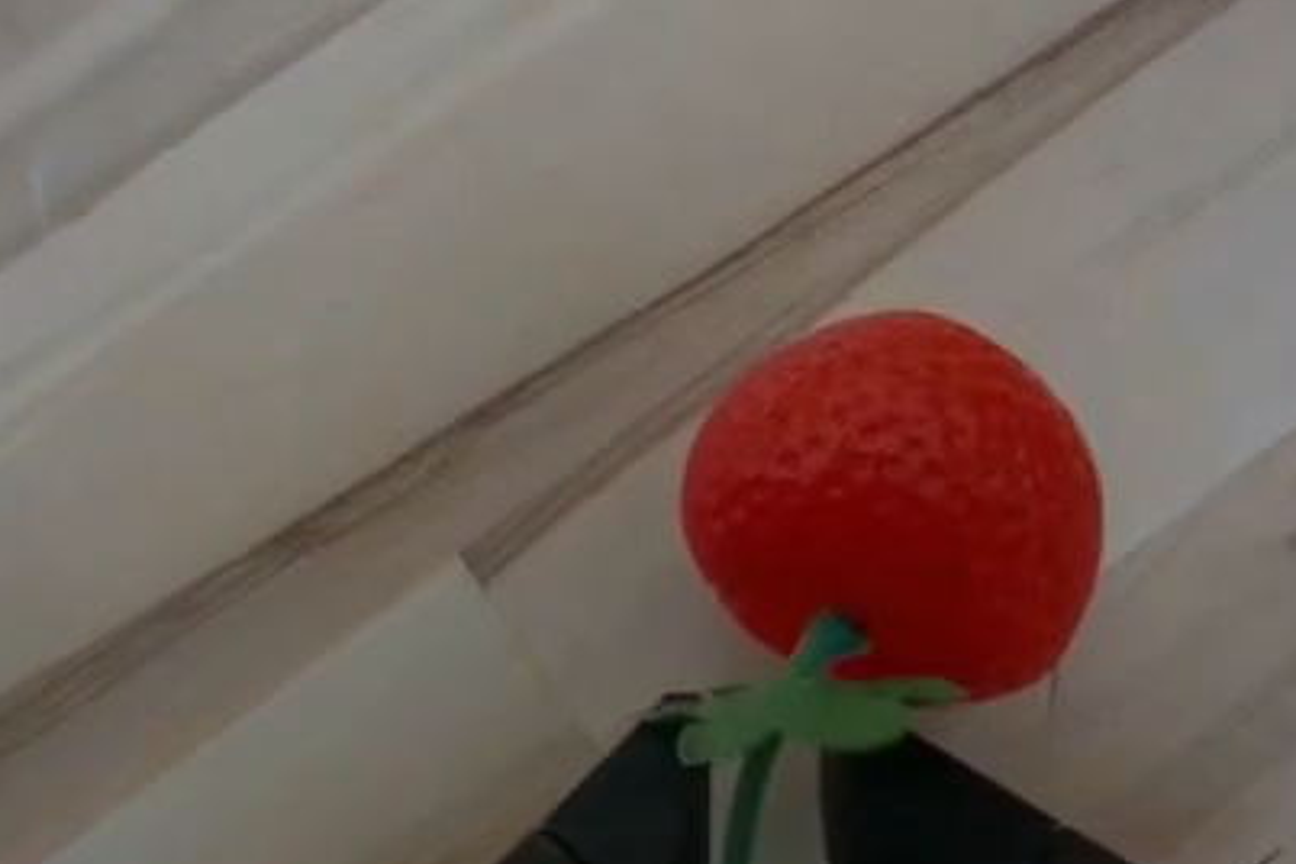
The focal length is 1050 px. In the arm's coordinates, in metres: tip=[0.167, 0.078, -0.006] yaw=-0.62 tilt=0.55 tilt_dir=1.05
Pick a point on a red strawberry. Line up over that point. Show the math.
Red strawberry: at (894, 501)
Spot straight below the gripper: (764, 756)
Error right in the image ≈ 0.011 m
Error up in the image ≈ 0.020 m
Image right, in the arm's axes = (cos(yaw), sin(yaw)) = (cos(-0.62), sin(-0.62)) = (0.814, -0.581)
Image up, in the arm's axes = (-sin(yaw), cos(yaw)) = (0.581, 0.814)
Move = error right × image right + error up × image up = 0.011 × (0.814, -0.581) + 0.020 × (0.581, 0.814) = (0.021, 0.010) m
Goal = tip + move = (0.167, 0.078) + (0.021, 0.010) = (0.188, 0.088) m
Length of the move = √(0.021² + 0.010²) = 0.023 m
Lined up to begin with (within 0.02 m)? 0.023 ≥ 0.02, so no
